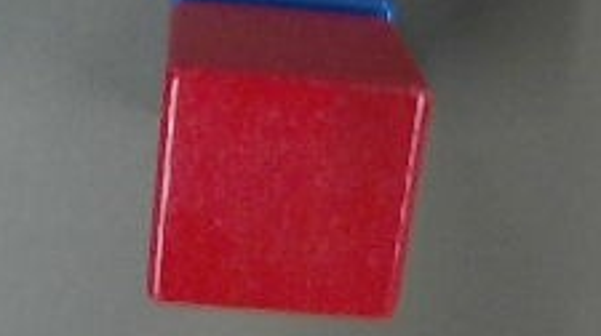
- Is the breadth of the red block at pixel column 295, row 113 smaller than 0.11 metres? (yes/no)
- yes
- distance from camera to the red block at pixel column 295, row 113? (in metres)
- ~0.23 metres
